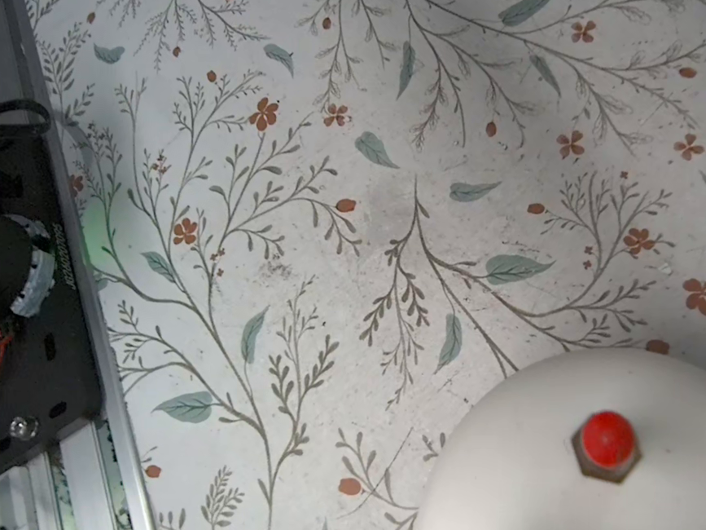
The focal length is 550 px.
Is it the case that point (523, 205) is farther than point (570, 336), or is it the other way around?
point (523, 205)

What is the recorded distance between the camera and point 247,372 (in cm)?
29.2

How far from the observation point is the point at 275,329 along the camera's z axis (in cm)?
29.3

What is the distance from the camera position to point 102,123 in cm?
39.9

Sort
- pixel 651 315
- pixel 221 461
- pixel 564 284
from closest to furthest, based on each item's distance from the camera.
pixel 651 315
pixel 564 284
pixel 221 461

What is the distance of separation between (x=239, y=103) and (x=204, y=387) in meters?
0.158

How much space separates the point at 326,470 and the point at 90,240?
20.3 centimetres

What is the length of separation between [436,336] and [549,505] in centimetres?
14.7

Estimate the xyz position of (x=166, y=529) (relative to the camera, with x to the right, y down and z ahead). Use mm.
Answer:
(-85, 119, 280)

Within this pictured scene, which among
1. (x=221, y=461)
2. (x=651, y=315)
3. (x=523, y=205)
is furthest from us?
(x=221, y=461)

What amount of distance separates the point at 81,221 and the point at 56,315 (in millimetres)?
59

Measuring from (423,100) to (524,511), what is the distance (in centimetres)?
23.3

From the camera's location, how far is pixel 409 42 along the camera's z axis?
0.321 meters

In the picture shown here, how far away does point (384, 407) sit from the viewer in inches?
10.01

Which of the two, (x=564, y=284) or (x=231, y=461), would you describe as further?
(x=231, y=461)

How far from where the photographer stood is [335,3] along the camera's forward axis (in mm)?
354

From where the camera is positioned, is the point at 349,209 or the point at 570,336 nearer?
the point at 570,336

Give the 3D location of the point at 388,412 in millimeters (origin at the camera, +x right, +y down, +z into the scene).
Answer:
(18, 64, 252)

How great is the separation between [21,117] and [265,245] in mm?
218

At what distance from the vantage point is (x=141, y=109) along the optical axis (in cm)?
38.9

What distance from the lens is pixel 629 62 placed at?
260 mm

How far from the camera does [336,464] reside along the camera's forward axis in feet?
0.835

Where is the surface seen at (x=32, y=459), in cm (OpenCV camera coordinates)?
(-16.3, 9.8, 32.8)
